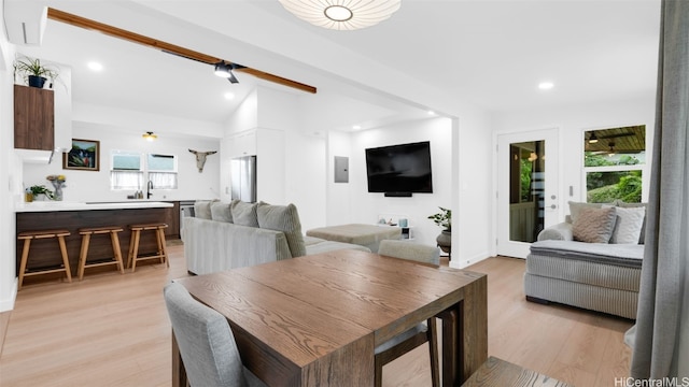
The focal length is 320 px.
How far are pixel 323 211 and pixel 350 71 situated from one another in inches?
165

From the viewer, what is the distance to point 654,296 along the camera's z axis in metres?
1.09

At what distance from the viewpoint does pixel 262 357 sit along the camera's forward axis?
85cm

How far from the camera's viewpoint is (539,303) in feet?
10.2

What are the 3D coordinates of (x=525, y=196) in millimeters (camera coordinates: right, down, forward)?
(2789, 41, 4938)

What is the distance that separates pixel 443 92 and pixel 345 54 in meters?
1.74

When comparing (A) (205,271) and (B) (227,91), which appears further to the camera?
(B) (227,91)

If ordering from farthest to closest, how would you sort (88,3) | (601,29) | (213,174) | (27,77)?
(213,174) → (27,77) → (601,29) → (88,3)

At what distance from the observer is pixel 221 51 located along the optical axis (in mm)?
2398

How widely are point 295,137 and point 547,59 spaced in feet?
14.8

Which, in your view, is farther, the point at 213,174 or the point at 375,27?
the point at 213,174

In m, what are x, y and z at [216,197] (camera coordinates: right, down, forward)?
(-3.24, 0.10, 8.15)

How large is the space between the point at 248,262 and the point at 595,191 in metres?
4.59

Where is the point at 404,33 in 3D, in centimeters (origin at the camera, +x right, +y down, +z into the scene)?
(49, -131, 263)

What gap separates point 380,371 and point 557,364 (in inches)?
56.5

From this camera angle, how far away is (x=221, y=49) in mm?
2375

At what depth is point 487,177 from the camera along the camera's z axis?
16.7 ft

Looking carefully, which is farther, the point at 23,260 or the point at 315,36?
the point at 23,260

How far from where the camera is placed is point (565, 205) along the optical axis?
15.0 feet

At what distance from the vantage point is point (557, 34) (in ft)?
8.50

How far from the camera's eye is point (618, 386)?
182 cm

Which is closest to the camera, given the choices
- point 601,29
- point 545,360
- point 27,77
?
point 545,360

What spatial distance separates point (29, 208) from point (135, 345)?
2.90 meters
